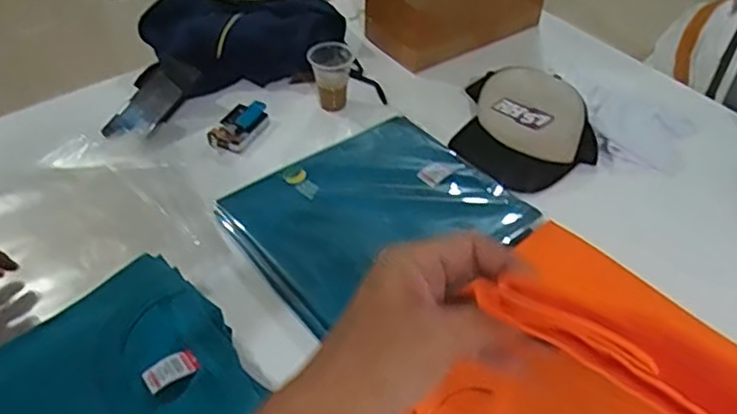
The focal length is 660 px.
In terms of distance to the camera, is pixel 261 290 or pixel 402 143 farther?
pixel 402 143

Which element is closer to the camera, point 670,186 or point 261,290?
point 261,290

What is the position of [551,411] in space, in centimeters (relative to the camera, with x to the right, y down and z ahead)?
(17.7, 19.7, 64.3)

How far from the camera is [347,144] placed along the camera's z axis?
96.2cm

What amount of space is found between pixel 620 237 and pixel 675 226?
80 millimetres

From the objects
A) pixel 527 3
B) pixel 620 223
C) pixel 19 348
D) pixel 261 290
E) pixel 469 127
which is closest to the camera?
pixel 19 348

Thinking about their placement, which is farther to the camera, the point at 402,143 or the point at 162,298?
the point at 402,143

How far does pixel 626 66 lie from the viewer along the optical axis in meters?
1.058

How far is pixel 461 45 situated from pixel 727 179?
1.562 ft

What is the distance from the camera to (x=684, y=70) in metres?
2.299

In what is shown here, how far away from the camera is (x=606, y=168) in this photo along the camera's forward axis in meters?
0.955

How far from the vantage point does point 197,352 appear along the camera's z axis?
0.666m

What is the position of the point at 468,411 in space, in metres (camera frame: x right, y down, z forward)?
(0.099, 0.203, 0.658)

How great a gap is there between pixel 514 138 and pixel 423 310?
66.8cm

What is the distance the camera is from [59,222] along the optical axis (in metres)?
0.900

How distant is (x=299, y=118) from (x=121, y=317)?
1.542ft

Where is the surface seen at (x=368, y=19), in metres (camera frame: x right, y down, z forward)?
(0.001, -0.327, 1.155)

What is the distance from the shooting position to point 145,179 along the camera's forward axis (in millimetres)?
940

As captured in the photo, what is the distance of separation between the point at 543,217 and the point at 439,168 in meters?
0.159

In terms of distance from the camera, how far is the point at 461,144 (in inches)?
38.92

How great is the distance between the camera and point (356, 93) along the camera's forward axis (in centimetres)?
105.4

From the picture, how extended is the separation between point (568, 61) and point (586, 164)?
21.5cm

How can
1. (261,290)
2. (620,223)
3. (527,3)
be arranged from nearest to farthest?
(261,290) < (620,223) < (527,3)
